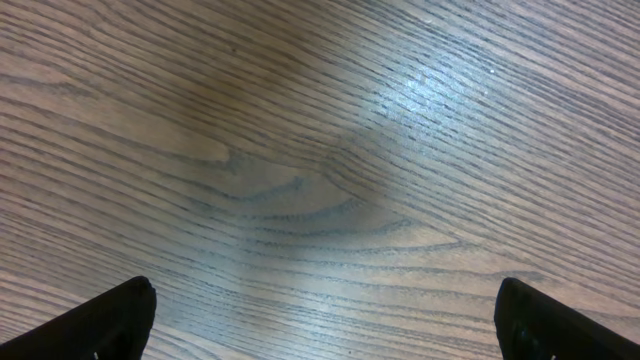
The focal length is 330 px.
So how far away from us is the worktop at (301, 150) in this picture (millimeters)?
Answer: Roughly 167 millimeters.
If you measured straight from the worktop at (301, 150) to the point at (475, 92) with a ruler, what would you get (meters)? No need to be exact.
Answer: About 0.09 meters, straight-line.
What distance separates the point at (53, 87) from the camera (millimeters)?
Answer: About 159 millimeters from the camera.
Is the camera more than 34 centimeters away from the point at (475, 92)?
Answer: no
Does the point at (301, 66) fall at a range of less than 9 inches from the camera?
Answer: yes
